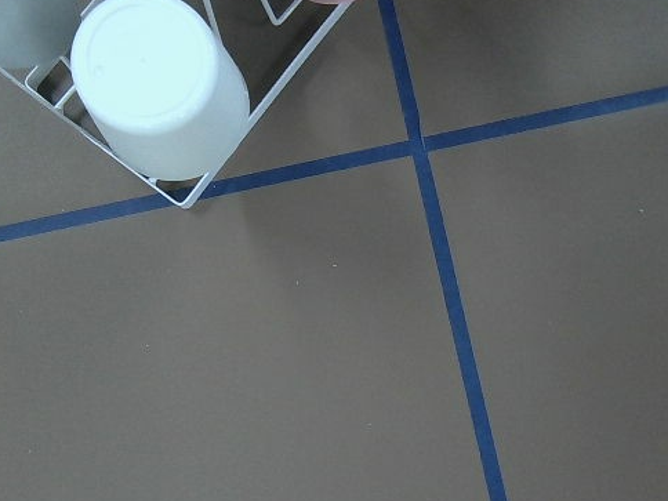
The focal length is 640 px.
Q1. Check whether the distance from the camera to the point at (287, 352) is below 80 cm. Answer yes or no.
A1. yes

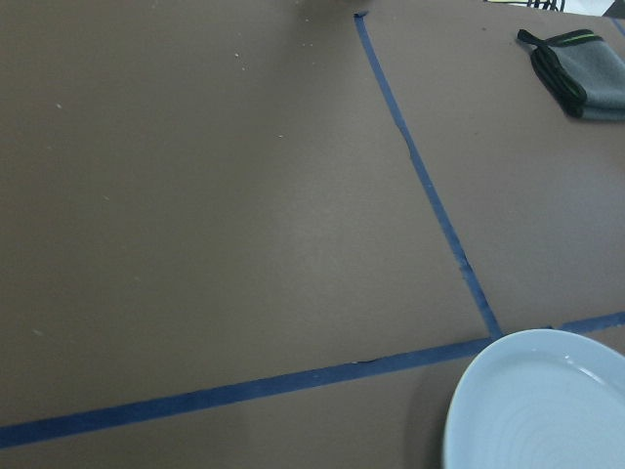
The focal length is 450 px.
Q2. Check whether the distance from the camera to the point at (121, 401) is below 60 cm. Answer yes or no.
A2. yes

